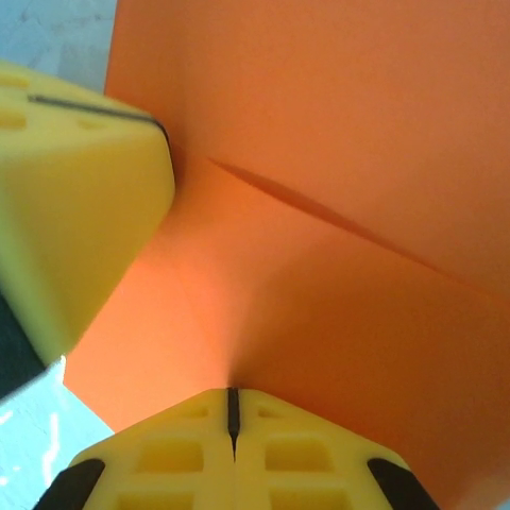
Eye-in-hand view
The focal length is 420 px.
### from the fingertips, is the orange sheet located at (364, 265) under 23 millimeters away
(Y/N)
N.

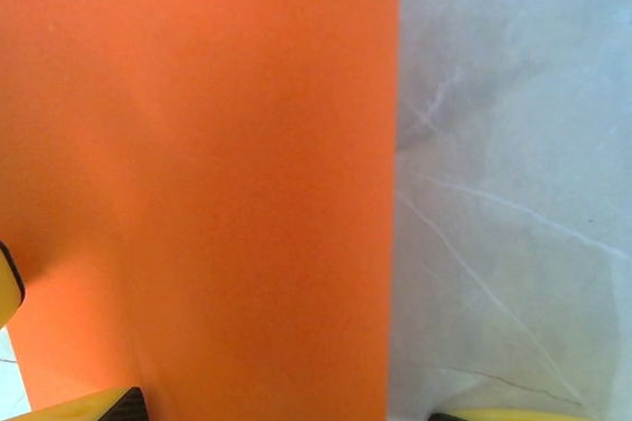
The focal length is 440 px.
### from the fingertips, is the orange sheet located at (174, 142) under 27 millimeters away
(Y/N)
N.

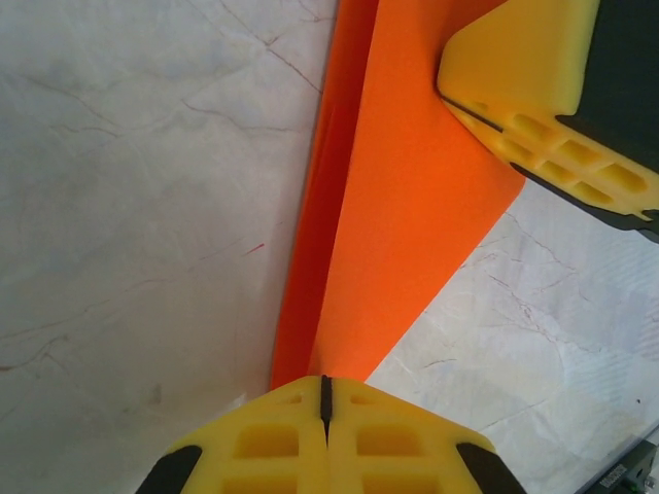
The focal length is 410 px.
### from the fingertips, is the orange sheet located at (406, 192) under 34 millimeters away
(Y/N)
N.

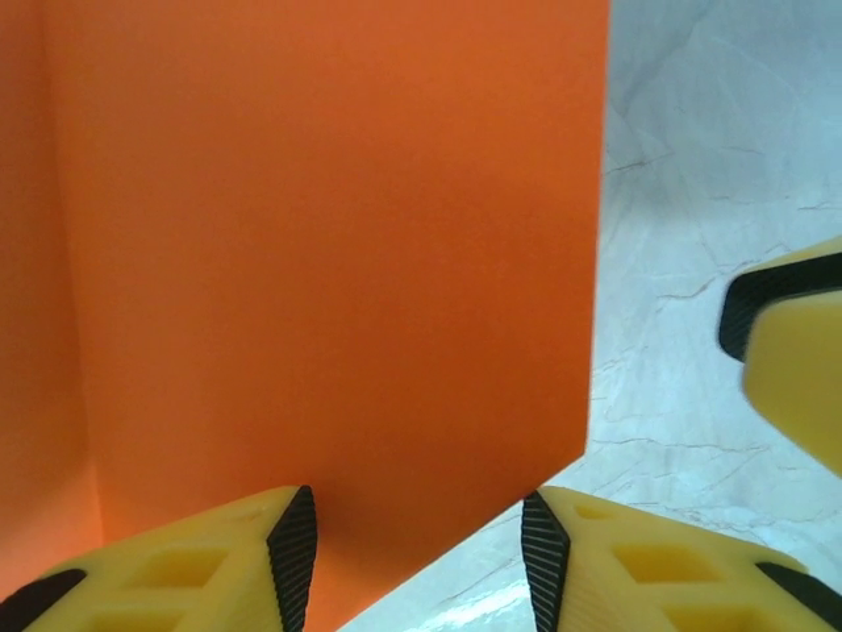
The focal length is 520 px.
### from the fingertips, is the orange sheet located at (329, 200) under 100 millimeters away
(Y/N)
Y.

